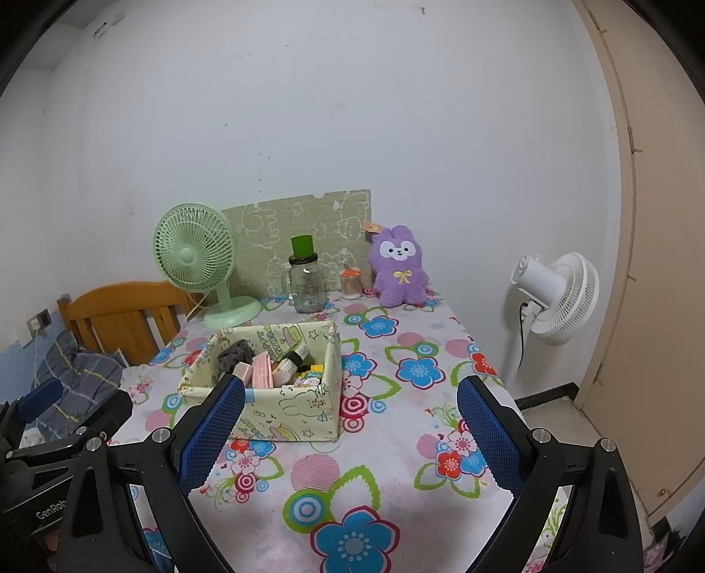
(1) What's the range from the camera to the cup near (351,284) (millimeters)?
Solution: 708 millimeters.
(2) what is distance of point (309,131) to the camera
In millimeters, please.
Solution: 620 millimeters.
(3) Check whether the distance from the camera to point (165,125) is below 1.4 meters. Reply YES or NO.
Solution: YES.
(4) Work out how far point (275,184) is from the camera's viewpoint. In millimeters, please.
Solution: 676 millimeters.
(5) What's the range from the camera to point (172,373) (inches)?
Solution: 18.2 inches.
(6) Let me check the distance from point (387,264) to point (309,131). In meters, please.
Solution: 0.419 meters.
